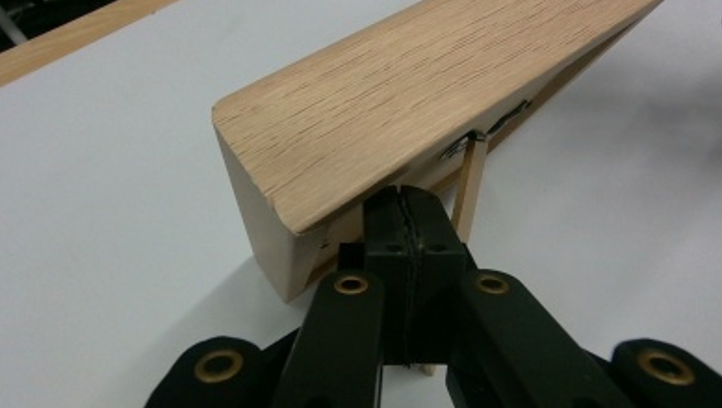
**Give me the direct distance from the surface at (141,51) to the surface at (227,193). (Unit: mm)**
167

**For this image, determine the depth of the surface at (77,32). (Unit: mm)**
361

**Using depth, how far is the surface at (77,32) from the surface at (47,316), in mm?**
298

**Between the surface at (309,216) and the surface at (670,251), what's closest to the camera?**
surface at (309,216)

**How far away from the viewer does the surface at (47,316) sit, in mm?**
179

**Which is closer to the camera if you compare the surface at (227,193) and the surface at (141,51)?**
surface at (227,193)

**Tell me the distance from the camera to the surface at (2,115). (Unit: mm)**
265

